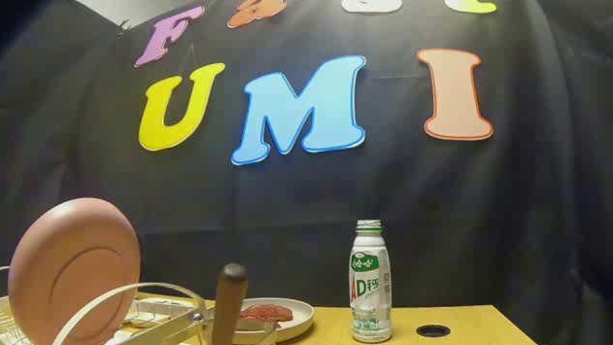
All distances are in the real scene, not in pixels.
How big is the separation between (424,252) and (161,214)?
26.44 inches

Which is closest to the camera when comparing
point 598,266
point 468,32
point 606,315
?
point 606,315

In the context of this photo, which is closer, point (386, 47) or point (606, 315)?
point (606, 315)

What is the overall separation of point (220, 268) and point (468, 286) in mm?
564

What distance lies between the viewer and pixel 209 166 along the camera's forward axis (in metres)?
0.80

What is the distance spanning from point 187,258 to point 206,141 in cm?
34.0

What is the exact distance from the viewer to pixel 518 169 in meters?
0.57

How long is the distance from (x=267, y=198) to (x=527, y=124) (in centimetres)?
61.6

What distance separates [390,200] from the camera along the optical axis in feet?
2.06

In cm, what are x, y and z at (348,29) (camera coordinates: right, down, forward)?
(7.6, -46.6, 80.9)

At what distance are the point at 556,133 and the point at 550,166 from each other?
10.0 cm

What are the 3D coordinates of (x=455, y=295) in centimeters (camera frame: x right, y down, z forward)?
(29.3, 27.9, 53.9)

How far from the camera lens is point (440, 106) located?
2.139 feet

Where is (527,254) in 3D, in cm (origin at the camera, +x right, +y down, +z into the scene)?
(45.5, 17.6, 52.2)

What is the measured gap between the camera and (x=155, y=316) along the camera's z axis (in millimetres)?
514

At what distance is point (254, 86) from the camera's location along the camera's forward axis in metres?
0.84

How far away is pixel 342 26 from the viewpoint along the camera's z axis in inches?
32.32

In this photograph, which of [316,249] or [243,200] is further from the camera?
[243,200]

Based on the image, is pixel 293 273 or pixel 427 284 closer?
pixel 427 284

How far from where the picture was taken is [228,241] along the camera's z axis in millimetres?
719

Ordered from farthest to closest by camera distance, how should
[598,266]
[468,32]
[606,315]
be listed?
[468,32]
[598,266]
[606,315]

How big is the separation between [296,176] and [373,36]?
46.9 cm

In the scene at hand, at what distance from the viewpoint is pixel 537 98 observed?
1.971 ft
